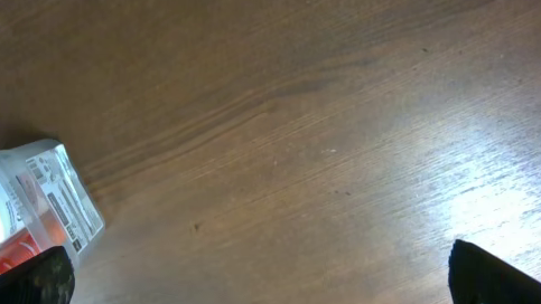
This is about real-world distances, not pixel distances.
Input: Kindly provide the distance between pixel (470, 184) and pixel (81, 186).
Output: The segment joining pixel (470, 184) and pixel (81, 186) has a length of 14.6 inches.
Input: Kindly provide the distance between pixel (426, 161) and pixel (271, 245).
Output: The segment joining pixel (426, 161) and pixel (271, 245) has a length of 6.7 inches.
Input: Kindly provide the distance between pixel (464, 57) and pixel (30, 188).
Output: The segment joining pixel (464, 57) and pixel (30, 188) has a length of 14.9 inches.
Input: Does pixel (426, 161) sit beyond the 19 inches mark from the camera?
Output: no
Input: Let me know the depth of pixel (30, 188).
Output: From the viewpoint of this photo, pixel (30, 188) is 10.7 inches away.
